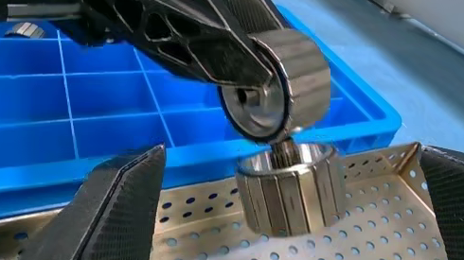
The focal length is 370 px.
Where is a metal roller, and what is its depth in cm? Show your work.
Pixel: (291, 184)
Endpoints: (242, 200), (343, 175)
Apparent span = √((343 - 242)² + (200 - 175)²) = 104 px
True span ≈ 3.4 cm
Distance from the camera = focal length × true span / apparent span = 370 × 3.4 / 104 = 12.1 cm
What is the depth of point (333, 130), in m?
0.27
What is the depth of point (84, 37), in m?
0.14
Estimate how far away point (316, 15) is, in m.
0.63
